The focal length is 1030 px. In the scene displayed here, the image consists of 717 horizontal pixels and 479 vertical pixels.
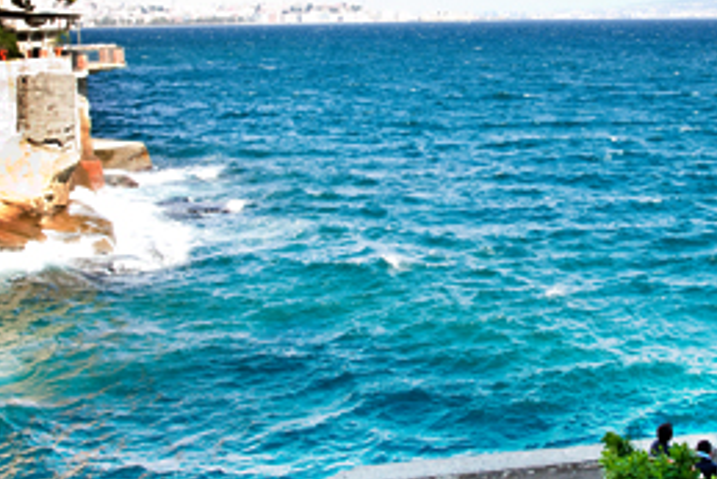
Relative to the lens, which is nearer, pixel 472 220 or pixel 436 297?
pixel 436 297

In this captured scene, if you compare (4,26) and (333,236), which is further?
(4,26)

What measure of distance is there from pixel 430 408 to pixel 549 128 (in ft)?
151

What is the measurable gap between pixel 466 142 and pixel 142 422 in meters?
40.9

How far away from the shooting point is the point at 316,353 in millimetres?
22811

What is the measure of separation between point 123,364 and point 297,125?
4619 centimetres

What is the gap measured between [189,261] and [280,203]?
986 cm

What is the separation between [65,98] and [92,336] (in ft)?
42.1

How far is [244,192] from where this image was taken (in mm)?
42419

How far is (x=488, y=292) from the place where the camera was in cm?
2719

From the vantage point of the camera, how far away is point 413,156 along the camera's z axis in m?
52.7

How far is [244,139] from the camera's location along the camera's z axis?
197ft

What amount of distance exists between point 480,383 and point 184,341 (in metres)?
6.92

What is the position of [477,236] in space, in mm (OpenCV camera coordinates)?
(3997, -78, 34053)

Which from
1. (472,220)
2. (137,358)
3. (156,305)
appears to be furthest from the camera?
(472,220)

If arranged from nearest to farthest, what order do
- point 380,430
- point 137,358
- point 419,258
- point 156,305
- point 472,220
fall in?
point 380,430, point 137,358, point 156,305, point 419,258, point 472,220

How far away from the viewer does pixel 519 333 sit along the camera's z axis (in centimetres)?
2371

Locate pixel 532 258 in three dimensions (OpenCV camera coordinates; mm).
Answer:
(5303, 593, 30774)

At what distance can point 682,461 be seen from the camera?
4.60 metres

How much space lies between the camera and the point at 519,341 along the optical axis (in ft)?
75.8

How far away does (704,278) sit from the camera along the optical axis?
2804cm

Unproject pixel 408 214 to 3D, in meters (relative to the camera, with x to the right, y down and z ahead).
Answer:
(1.88, -0.89, 37.82)

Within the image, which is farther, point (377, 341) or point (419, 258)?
point (419, 258)
